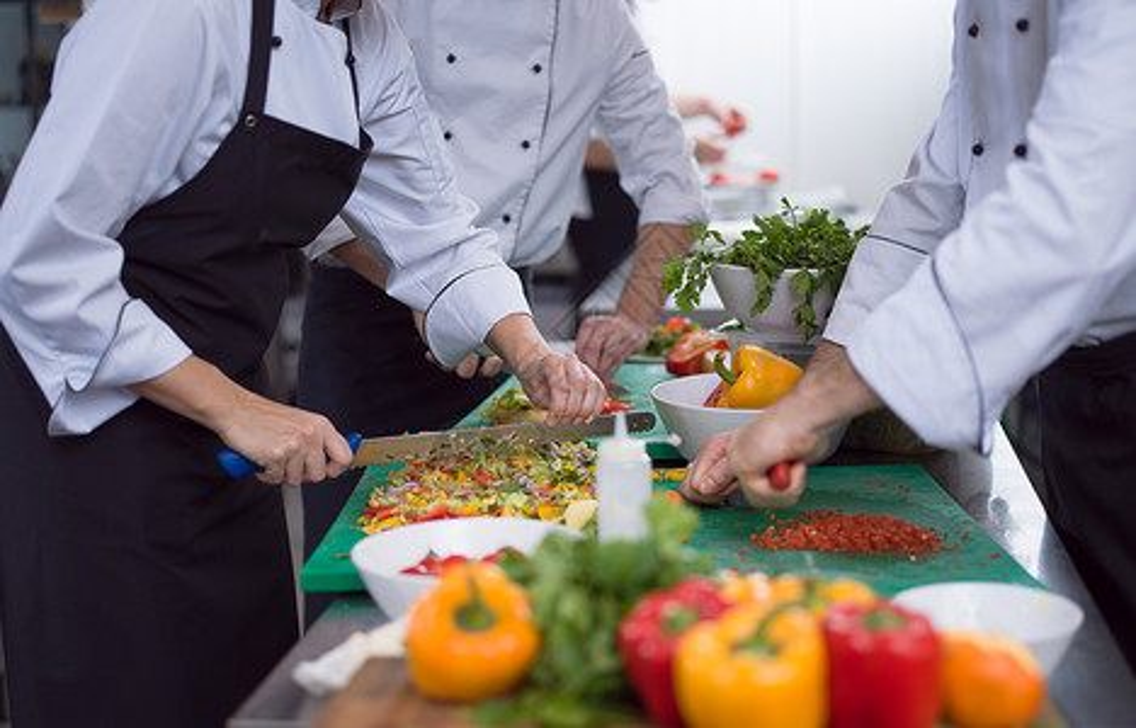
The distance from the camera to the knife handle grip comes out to 1.71 m.
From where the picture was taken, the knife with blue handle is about 1.90 m away.
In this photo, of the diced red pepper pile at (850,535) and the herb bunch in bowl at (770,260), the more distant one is the herb bunch in bowl.
